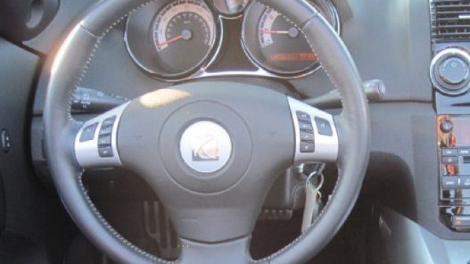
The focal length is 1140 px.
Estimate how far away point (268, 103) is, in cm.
130.8
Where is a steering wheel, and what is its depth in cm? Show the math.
Pixel: (207, 142)
Edge pixels: (46, 104), (362, 177)
Apparent span = sqrt((362 - 46)**2 + (177 - 104)**2) = 324 px
Actual span ~ 37.0 cm
Depth = focal length * actual span / apparent span = 1140 * 37.0 / 324 = 130.2 cm
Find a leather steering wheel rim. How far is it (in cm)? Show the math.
Pixel: (199, 254)
Edge pixels: (100, 3), (306, 259)
Apparent span = sqrt((306 - 100)**2 + (259 - 3)**2) = 329 px
Actual span ~ 37.4 cm
Depth = focal length * actual span / apparent span = 1140 * 37.4 / 329 = 129.6 cm
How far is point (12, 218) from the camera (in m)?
1.482
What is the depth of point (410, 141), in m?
1.544
